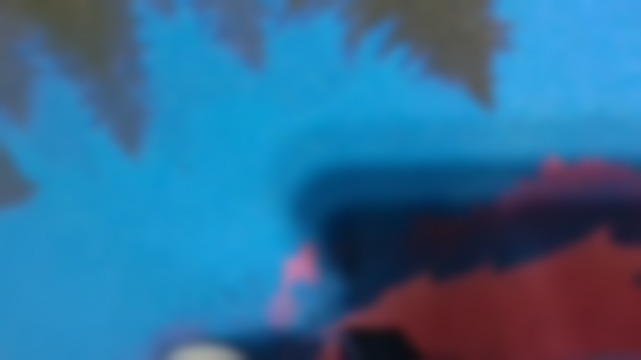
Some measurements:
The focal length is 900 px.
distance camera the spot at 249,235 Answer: 23.3cm.
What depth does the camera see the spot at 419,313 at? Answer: 23.8cm.
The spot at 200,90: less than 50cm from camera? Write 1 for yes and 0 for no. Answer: 1
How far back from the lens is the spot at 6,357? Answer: 23.2cm.
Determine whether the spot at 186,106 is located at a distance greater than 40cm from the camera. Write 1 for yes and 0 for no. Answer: 0
